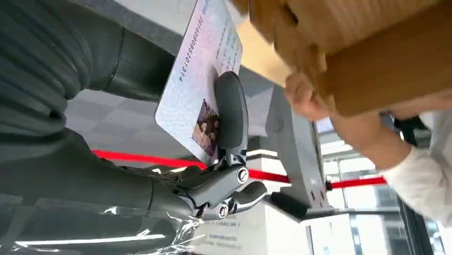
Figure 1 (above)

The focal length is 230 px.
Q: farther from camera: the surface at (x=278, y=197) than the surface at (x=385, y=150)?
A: yes
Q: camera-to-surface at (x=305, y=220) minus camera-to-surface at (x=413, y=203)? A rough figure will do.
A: 34 cm
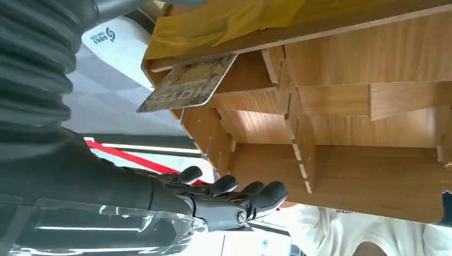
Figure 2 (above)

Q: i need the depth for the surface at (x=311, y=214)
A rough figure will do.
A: 79 cm
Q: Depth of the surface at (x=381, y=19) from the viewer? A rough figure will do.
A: 10 cm
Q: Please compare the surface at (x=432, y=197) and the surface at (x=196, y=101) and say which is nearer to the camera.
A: the surface at (x=196, y=101)
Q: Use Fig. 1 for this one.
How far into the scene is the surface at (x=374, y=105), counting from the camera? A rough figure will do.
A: 17 cm
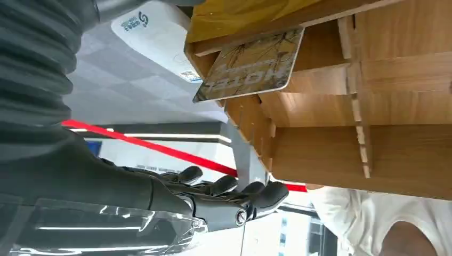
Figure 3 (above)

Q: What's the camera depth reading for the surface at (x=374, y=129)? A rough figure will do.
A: 22 cm
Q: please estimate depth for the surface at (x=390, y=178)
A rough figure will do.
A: 20 cm
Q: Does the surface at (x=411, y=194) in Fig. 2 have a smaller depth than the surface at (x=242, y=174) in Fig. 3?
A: yes
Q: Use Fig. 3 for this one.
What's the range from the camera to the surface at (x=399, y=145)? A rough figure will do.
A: 21 cm
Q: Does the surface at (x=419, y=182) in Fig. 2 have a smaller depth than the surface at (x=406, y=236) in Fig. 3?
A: yes
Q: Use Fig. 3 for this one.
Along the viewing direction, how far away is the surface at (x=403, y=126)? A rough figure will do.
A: 21 cm
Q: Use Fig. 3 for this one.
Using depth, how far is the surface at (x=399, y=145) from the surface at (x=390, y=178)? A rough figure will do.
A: 3 cm
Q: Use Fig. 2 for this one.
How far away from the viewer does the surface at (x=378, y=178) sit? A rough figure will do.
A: 21 cm
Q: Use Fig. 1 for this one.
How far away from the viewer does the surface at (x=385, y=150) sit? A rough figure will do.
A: 60 cm
